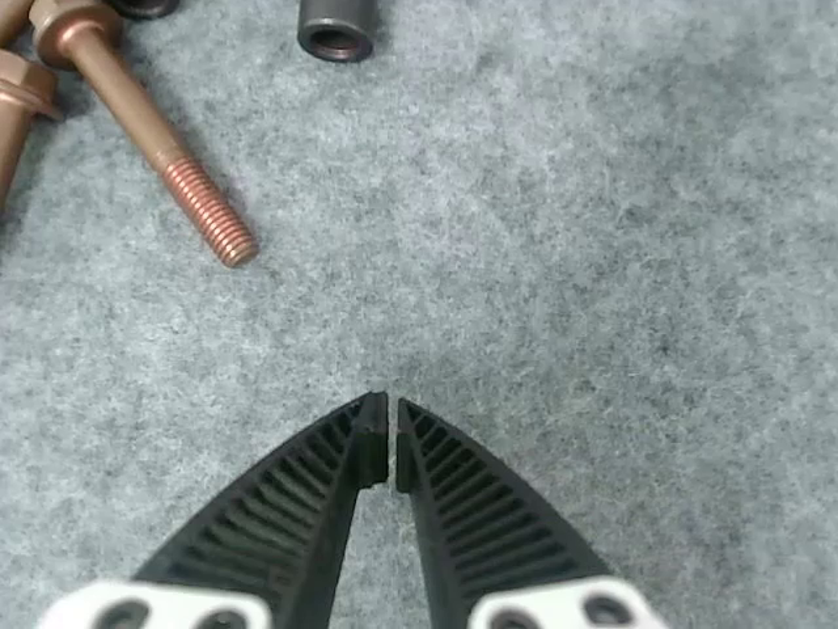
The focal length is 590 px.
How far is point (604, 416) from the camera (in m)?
0.14
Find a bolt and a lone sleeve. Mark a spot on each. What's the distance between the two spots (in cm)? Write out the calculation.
Bolt: at (143, 133), depth ≈ 13.7 cm
Lone sleeve: at (337, 26), depth ≈ 13.7 cm
Offset in the image plane ≈ 5.1 cm
Depth offset = 13.7 − 13.7 = 0.0 cm
Total distance = √(offset in the image plane² + depth offset²) = √(5.1² + 0.0²) = 5.1 cm
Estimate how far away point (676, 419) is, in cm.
13.9
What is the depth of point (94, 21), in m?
0.14
